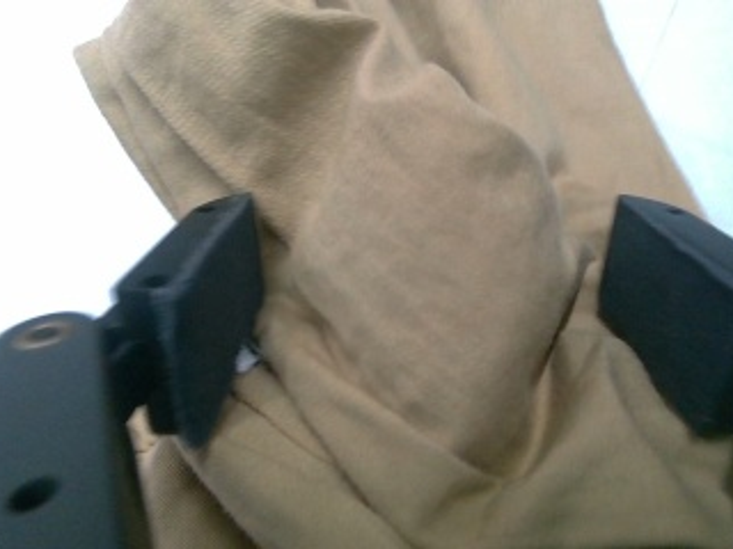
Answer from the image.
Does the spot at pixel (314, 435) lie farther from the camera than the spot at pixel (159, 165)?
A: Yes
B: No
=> B
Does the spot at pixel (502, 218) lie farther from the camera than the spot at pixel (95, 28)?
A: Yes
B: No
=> B
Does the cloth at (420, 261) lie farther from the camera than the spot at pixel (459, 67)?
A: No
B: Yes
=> A
